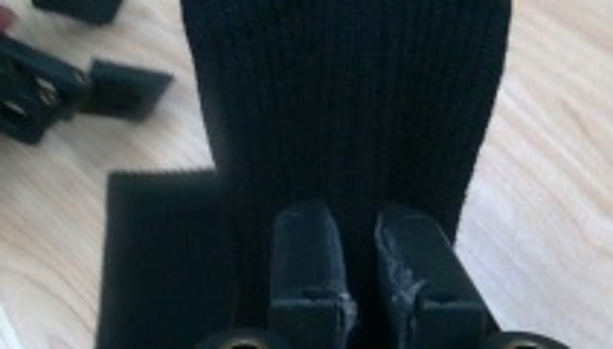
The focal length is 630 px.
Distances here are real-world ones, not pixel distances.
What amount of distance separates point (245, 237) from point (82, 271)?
14.7 centimetres

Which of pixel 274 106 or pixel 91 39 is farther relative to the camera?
pixel 91 39

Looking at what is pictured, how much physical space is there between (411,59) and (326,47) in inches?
0.59

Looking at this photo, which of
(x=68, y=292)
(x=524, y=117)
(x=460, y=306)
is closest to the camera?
(x=460, y=306)

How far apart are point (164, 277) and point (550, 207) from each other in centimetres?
15.8

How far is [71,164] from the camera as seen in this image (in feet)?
0.896

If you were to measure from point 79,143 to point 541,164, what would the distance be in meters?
0.200

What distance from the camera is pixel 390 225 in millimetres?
98

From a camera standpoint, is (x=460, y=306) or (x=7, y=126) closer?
(x=460, y=306)

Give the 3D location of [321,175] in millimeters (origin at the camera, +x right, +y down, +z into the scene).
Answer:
(3, 0, 119)

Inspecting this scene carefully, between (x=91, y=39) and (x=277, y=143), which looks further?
(x=91, y=39)

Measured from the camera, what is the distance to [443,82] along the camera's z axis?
11.7cm

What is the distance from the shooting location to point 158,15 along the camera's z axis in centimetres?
31.5

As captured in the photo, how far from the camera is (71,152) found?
0.276 meters

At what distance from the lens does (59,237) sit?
0.256 m

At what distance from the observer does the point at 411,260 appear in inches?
3.36

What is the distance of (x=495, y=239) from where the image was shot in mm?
253

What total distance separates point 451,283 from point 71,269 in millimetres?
205

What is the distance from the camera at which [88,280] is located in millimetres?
246

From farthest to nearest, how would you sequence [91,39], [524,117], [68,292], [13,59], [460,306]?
[91,39]
[524,117]
[68,292]
[13,59]
[460,306]

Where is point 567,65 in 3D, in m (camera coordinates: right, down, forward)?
(0.120, -0.049, 0.297)

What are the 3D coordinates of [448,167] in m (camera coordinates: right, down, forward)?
(0.028, -0.001, 0.124)

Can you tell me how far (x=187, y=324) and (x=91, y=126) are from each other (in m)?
0.106
